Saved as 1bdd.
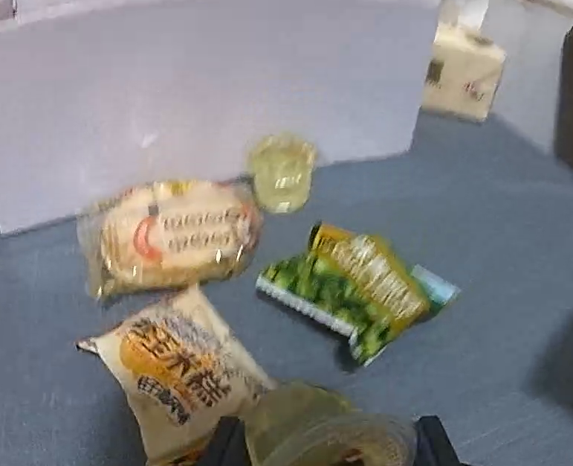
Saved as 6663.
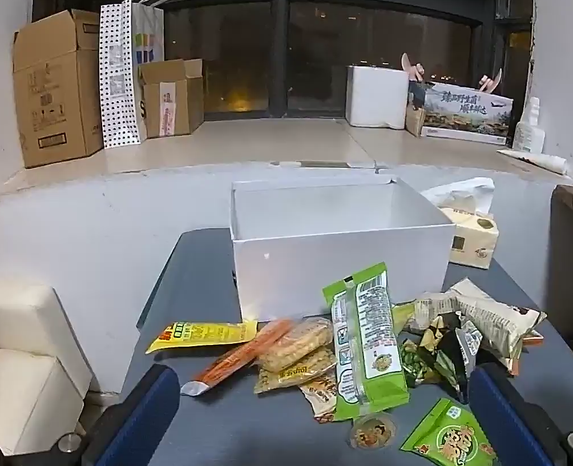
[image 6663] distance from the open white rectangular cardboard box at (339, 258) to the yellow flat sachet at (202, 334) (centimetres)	18
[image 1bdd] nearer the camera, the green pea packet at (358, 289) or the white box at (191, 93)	green pea packet
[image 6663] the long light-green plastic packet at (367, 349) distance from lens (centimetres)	30
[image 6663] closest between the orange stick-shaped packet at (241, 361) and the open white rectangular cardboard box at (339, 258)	orange stick-shaped packet
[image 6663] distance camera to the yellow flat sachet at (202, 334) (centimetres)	38
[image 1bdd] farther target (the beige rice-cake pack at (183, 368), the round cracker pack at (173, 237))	round cracker pack
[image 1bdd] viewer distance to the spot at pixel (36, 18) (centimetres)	18
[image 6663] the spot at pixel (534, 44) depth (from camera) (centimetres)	73
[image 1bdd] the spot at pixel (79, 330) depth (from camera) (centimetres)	18
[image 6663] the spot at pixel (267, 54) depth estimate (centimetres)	105
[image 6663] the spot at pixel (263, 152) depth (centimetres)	70
